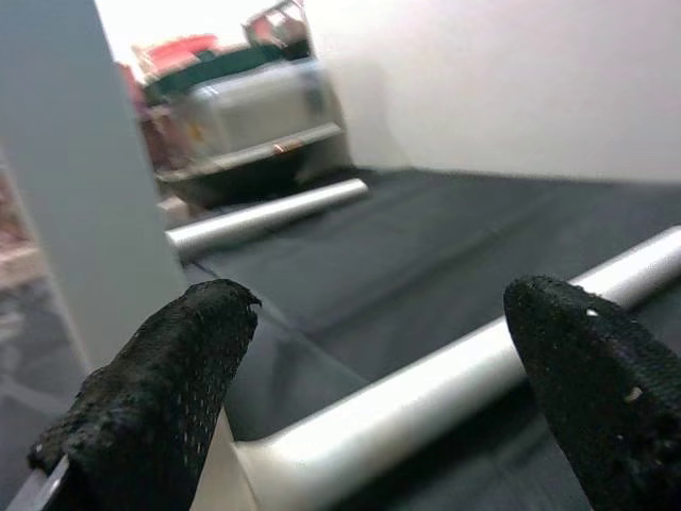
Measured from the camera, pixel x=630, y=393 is 0.06 meters away.
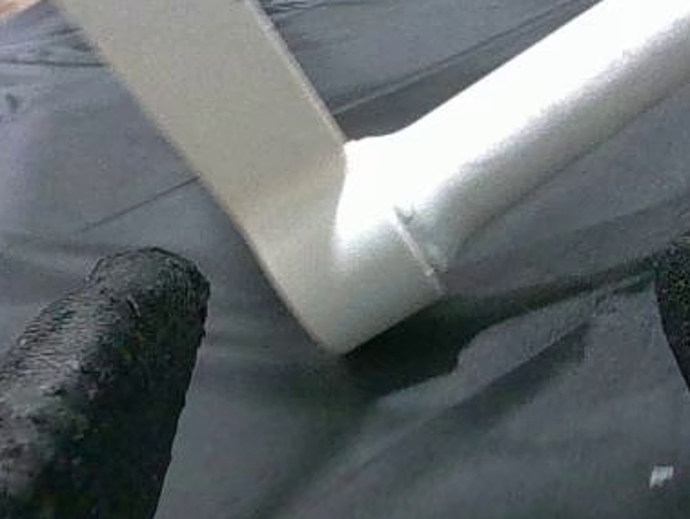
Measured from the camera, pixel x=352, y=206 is 0.18 meters away.
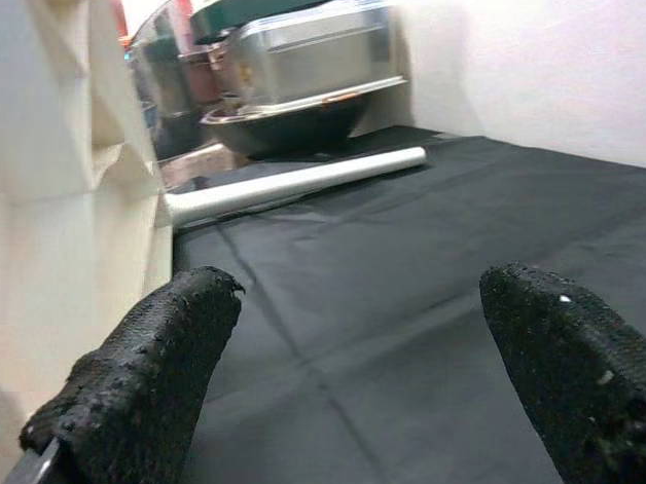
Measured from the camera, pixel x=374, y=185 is 0.62 meters away.
